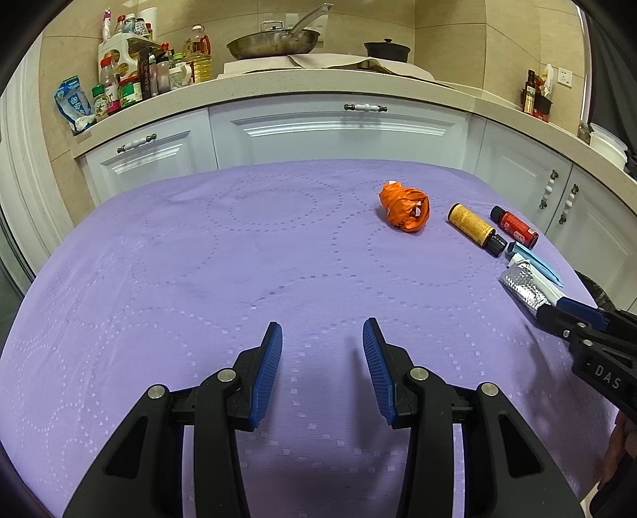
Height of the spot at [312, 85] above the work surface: 12.9cm
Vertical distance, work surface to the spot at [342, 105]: 7.4cm
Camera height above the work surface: 13.5cm
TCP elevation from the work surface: 2.0cm
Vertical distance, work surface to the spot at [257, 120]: 4.7cm
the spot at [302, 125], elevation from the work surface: 2.1cm
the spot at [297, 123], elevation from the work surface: 2.9cm
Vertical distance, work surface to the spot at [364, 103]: 8.3cm
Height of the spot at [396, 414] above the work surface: 5.8cm
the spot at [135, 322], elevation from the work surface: 0.0cm
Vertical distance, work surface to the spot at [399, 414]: 5.8cm
